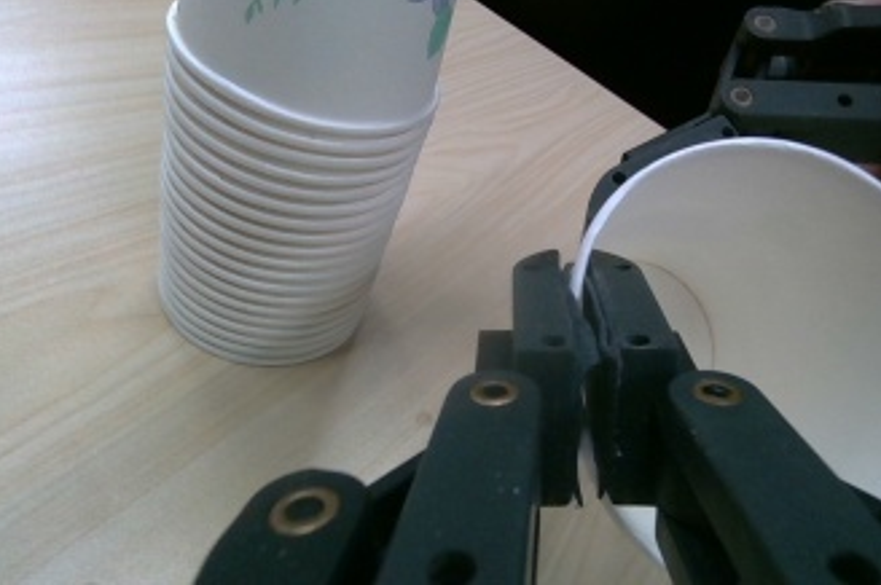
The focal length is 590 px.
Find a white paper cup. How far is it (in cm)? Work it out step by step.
Location: (329, 44)
Endpoints: (172, 30), (444, 37)
Size in pixels = sqrt((444 - 172)^2 + (37 - 30)^2) = 272 px
Real size ≈ 6.6 cm
Depth = focal length * real size / size in pixels = 590 * 6.6 / 272 = 14.3 cm
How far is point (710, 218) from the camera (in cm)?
13.8
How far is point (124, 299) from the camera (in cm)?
19.9
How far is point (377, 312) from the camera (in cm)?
24.1
